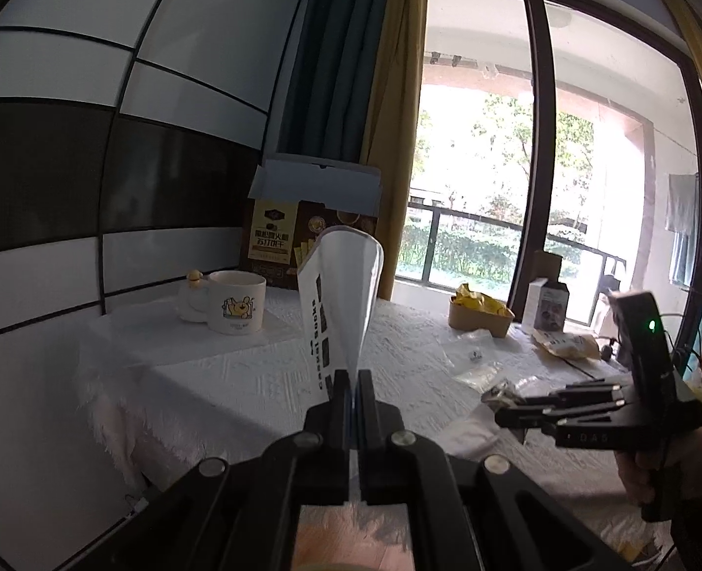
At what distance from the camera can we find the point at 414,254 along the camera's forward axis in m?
2.509

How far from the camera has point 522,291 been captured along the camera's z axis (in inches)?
33.16

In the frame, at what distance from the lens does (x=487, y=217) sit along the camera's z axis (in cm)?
222.8

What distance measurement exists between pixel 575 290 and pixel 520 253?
181.4 cm

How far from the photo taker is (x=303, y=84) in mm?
802

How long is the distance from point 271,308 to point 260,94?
26.62 inches

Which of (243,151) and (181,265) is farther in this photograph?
(243,151)

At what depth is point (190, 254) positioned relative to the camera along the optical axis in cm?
70.2

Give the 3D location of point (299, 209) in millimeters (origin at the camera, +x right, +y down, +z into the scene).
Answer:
(-124, -186, 714)

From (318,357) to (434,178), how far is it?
8.159 ft

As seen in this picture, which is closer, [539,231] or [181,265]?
[181,265]

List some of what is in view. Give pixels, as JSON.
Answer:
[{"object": "clear plastic bag", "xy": [343, 299]}]

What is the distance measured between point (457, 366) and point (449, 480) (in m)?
0.448

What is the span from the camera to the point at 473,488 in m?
0.059

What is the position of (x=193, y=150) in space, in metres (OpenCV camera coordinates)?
(-0.381, -0.335, 0.616)

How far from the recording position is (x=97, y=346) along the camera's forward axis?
331 millimetres

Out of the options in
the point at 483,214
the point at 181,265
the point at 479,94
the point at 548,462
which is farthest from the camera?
the point at 483,214

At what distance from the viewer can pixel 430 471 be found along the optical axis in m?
0.061
